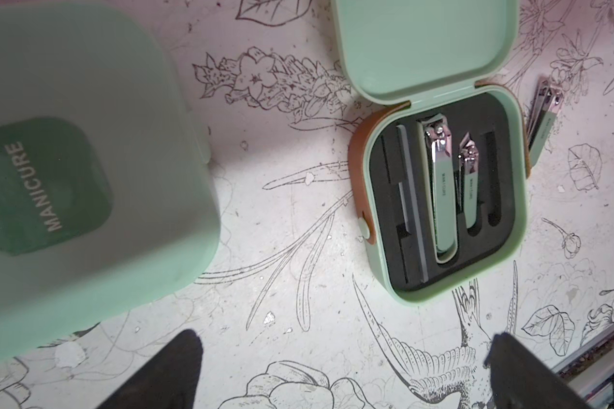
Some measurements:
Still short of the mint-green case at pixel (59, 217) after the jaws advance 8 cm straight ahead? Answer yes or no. no
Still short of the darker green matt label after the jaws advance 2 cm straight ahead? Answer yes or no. yes
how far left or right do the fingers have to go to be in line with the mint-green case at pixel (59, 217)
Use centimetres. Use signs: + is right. -10.2
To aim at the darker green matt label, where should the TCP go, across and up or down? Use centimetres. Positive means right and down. [-10.9, -3.8]
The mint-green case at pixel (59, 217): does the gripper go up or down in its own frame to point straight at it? up
